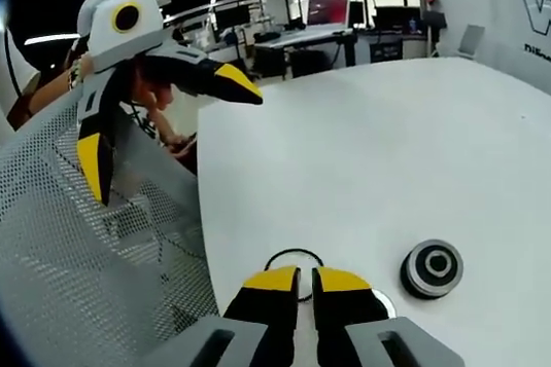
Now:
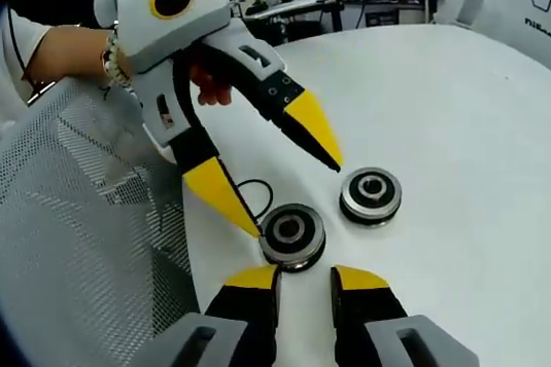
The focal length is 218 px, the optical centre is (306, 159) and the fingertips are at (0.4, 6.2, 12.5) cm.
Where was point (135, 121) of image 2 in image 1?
[135, 150]
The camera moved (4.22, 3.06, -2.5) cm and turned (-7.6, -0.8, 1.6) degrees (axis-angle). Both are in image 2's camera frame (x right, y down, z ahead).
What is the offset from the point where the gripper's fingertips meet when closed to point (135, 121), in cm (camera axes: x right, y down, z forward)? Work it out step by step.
Same point in image 1: (135, 150)
Lens distortion: too large to triangulate
Depth by eye ≈ 20.0 cm
Right of the camera ≈ -20.6 cm
Down from the camera ≈ -4.5 cm
From the fingertips = (right, down, depth) - fingertips = (-20.6, -4.5, 20.0) - (0.4, 6.2, 12.5) = (-21.0, -10.7, 7.5) cm
Is that point where the fingertips would close? no
